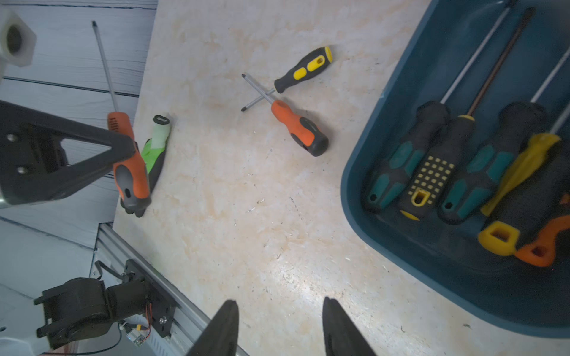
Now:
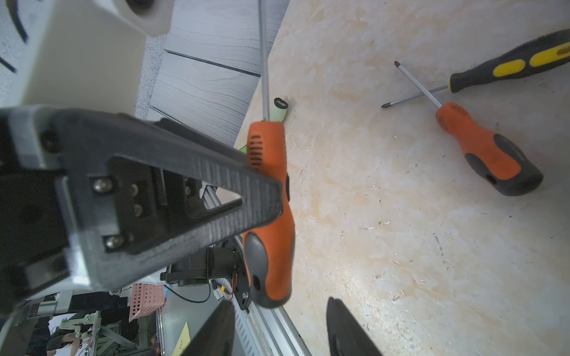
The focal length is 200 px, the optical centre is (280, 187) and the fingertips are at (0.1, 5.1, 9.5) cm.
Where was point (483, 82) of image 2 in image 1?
[293, 84]
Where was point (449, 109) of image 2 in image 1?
[276, 105]
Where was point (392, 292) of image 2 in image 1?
[275, 253]
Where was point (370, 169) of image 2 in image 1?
[244, 162]
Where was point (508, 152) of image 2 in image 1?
[307, 127]
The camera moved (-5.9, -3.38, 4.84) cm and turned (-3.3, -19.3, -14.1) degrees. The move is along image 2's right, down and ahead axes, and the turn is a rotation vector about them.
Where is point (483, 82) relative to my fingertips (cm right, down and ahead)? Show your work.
Same point in image 1: (293, 84)
Lens distortion: small
Without the rotation = (293, 84) rotated by (3.3, 19.3, 14.1) degrees = (397, 73)
Parallax in x = 397 - 483 = -86 px
Pixels from centre = 397 - 280 = 117 px
Depth = (focal length * move right - pixels from centre * move ahead) / parallax = (200 * (-5.9) - 117 * 4.84) / (-86) = (-1180 - 566.28) / (-86) = -1746.28 / (-86) = 20.3 cm
Right of the camera: about 20.6 cm
Down from the camera: about -10.0 cm
From the fingertips = (right, down, depth) - fingertips = (20.6, -10.0, 20.3) - (0.1, 5.1, 9.5) = (20.5, -15.1, 10.8) cm
If I closed now, would that point be between the fingertips? no
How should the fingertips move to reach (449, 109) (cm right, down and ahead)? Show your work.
Same point in image 1: (276, 105)
Lens distortion: small
Without the rotation = (276, 105) rotated by (3.3, 19.3, 14.1) degrees = (370, 95)
Parallax in x = 370 - 449 = -79 px
Pixels from centre = 370 - 280 = 90 px
Depth = (focal length * move right - pixels from centre * move ahead) / parallax = (200 * (-5.9) - 90 * 4.84) / (-79) = (-1180 - 435.6) / (-79) = -1615.6 / (-79) = 20.5 cm
Right of the camera: about 17.3 cm
Down from the camera: about -7.6 cm
From the fingertips = (right, down, depth) - fingertips = (17.3, -7.6, 20.5) - (0.1, 5.1, 9.5) = (17.2, -12.7, 11.0) cm
If I closed now, would that point be between the fingertips? no
